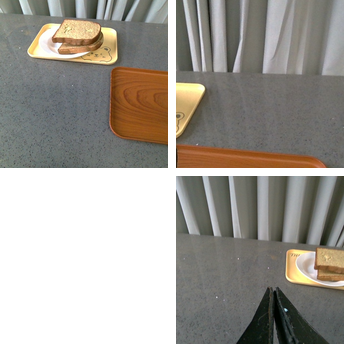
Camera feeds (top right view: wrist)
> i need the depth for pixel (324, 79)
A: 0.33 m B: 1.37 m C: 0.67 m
C
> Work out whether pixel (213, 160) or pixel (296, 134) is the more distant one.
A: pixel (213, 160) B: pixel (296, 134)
B
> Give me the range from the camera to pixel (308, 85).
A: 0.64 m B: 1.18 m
A
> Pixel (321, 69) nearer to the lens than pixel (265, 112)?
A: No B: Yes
A
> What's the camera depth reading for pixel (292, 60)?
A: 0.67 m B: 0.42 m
A
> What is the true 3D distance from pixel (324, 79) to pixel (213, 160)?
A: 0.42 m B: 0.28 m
A
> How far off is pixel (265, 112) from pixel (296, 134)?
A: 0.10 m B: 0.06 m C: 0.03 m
A
